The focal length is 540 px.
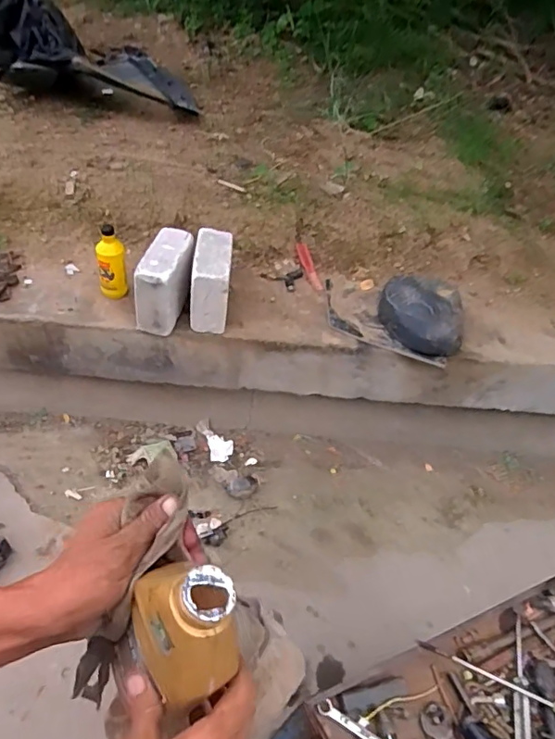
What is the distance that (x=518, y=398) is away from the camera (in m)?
1.717

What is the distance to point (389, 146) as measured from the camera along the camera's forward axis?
2.387 meters

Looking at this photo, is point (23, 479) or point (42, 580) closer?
point (42, 580)

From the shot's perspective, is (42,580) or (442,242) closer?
(42,580)

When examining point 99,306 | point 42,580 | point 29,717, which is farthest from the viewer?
point 99,306

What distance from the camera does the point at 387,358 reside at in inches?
63.04

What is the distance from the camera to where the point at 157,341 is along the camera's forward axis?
5.067 ft

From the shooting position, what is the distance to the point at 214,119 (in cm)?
241.0

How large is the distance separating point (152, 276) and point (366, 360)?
2.143 ft

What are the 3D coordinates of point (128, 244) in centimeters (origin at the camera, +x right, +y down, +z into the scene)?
(-50.1, -41.3, 180.2)

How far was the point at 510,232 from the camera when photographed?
1.976m

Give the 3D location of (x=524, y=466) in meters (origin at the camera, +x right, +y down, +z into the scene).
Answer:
(0.853, 0.341, 1.962)

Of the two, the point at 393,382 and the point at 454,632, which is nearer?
the point at 454,632

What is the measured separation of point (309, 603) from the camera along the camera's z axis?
1.493 meters

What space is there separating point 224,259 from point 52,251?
62.4 centimetres

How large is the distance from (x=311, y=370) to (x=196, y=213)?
0.729 meters

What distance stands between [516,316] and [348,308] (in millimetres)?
524

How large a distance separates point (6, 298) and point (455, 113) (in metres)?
2.047

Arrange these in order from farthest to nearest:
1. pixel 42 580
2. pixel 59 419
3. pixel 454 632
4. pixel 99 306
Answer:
pixel 59 419, pixel 99 306, pixel 454 632, pixel 42 580

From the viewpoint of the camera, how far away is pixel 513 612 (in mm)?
849

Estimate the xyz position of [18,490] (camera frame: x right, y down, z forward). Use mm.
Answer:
(-806, 374, 1610)

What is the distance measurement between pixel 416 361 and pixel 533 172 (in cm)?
112.2

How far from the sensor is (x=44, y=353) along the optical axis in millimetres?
1574
